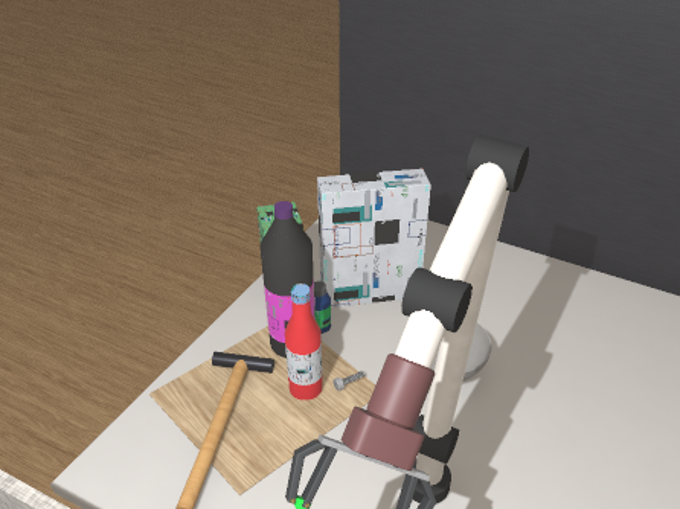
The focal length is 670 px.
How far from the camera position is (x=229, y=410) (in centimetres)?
113.2

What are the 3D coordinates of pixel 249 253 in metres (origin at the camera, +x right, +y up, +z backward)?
(-0.369, 0.002, -2.759)

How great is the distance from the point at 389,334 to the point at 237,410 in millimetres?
332

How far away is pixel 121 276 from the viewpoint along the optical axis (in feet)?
8.685

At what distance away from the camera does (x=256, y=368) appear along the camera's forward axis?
1211mm

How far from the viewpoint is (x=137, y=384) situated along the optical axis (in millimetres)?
2208

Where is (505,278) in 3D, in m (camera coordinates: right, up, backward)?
(0.359, -0.051, -1.438)

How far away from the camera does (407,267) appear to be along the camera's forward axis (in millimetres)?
1333

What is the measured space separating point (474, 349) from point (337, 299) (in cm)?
29.6

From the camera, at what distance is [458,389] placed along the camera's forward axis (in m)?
0.900

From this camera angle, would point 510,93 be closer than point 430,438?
No

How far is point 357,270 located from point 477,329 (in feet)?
0.857

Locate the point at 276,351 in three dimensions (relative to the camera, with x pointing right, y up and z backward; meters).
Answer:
(-0.118, -0.181, -1.255)

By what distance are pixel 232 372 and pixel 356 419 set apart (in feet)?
1.862

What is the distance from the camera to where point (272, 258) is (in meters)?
1.113

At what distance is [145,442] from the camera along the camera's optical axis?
110.8 centimetres

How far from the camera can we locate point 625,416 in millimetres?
1136

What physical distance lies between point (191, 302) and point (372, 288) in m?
1.331

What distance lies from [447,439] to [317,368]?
0.954 feet
